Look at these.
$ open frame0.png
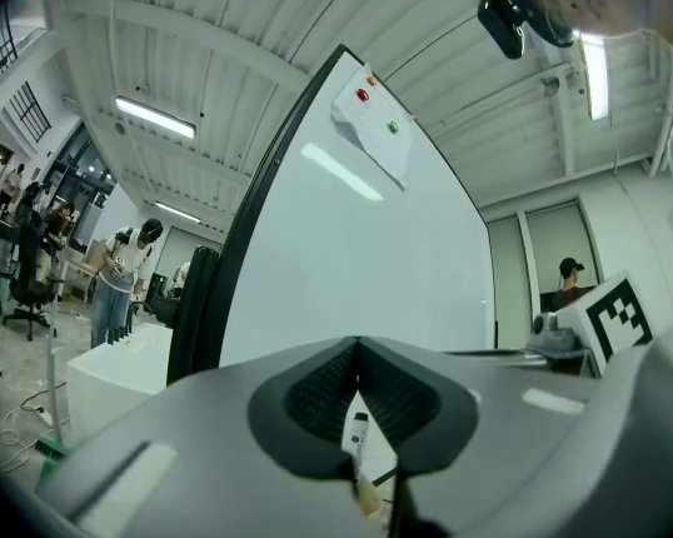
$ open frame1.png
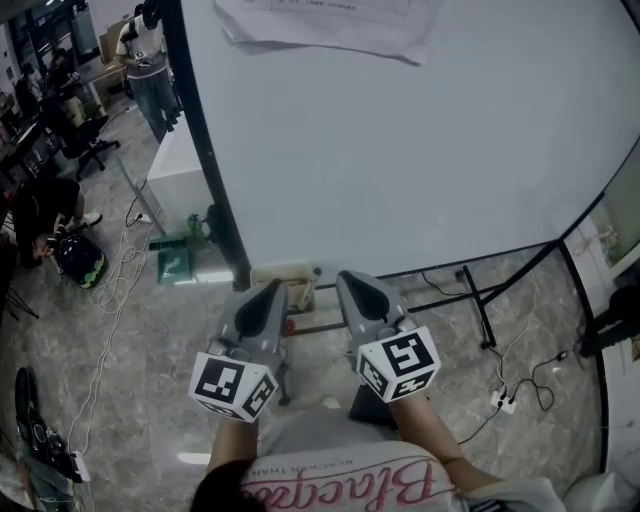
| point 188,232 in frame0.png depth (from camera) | 3.74 m |
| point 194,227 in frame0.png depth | 3.79 m |
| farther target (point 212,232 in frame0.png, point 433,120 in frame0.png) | point 212,232 in frame0.png |
